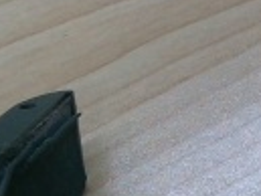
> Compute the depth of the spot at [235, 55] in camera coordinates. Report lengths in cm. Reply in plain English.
It's 11.5 cm away.
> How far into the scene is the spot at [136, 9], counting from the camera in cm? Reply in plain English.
Roughly 12.8 cm.
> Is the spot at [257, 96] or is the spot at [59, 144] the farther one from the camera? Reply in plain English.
The spot at [257, 96] sits farther back.
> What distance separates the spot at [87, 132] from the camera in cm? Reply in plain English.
It's 11.4 cm away.
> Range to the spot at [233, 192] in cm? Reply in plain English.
About 9.9 cm from the camera.
